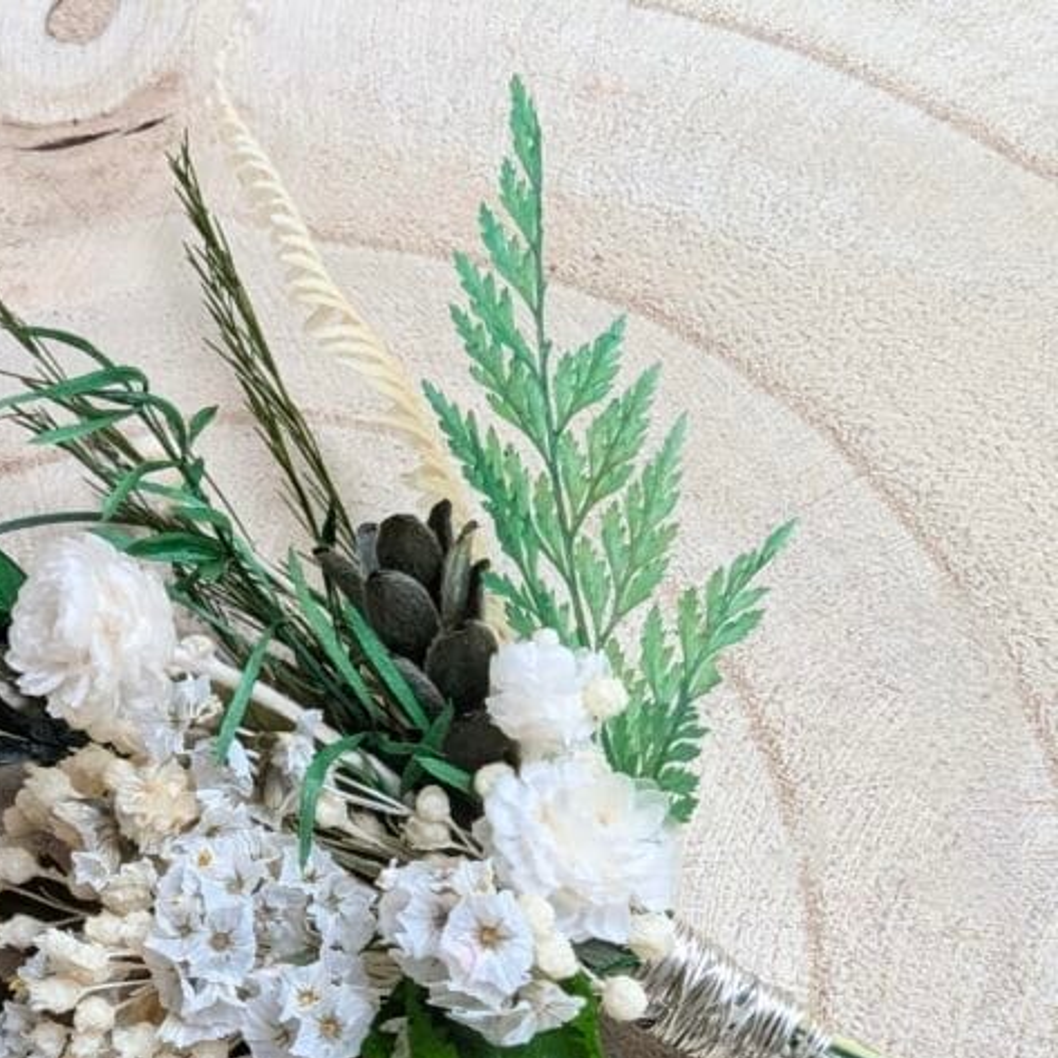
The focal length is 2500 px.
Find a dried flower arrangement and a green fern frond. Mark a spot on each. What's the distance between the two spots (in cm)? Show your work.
Dried flower arrangement: at (260, 833), depth ≈ 22.2 cm
Green fern frond: at (587, 490), depth ≈ 22.7 cm
Offset across the image ≈ 4.3 cm
Depth offset = 22.7 - 22.2 = 0.5 cm
Straight-line distance = √(offset across the image² + depth offset²) = √(4.3² + 0.5²) = 4.3 cm
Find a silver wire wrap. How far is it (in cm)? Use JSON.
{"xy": [730, 1018], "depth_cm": 22.8}
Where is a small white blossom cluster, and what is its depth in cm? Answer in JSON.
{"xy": [166, 953], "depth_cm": 21.8}
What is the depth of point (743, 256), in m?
0.27
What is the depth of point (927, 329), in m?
0.27
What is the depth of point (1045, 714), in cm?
24.8
